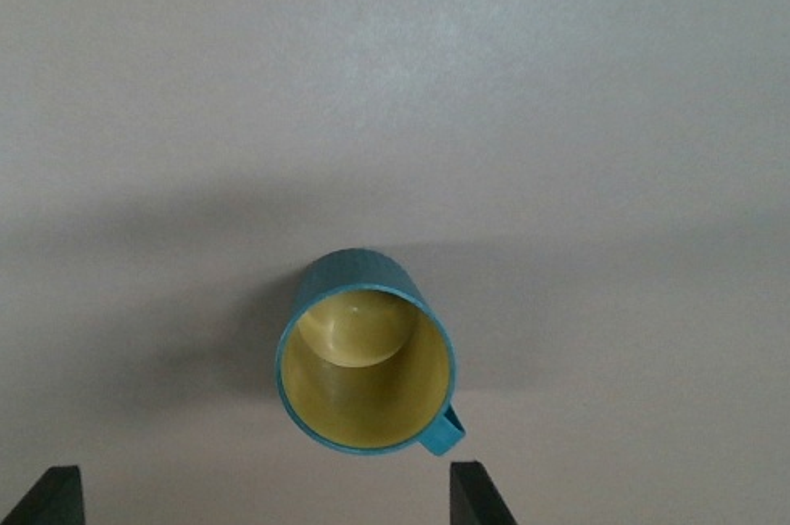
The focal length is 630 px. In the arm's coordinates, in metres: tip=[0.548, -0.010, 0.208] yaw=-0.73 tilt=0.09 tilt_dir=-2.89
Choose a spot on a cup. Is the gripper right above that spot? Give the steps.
Cup: pixel (365, 367)
Where the gripper would land: (303, 290)
Error right in the picture: about 0.036 m
Error up in the picture: about -0.057 m
Picture right, in the arm's axes = (cos(yaw), sin(yaw)) = (cos(-0.73), sin(-0.73)) = (0.745, -0.667)
Picture up, in the arm's axes = (-sin(yaw), cos(yaw)) = (0.667, 0.745)
Move = error right * picture right + error up * picture up = 0.036 * (0.745, -0.667) + (-0.057) * (0.667, 0.745) = (-0.011, -0.066) m
Goal = tip + move = (0.548, -0.010) + (-0.011, -0.066) = (0.537, -0.076) m
Length of the move = sqrt((-0.011)^2 + (-0.066)^2) = 0.067 m
Lined up (within 0.02 m)? 0.067 >= 0.02, so no
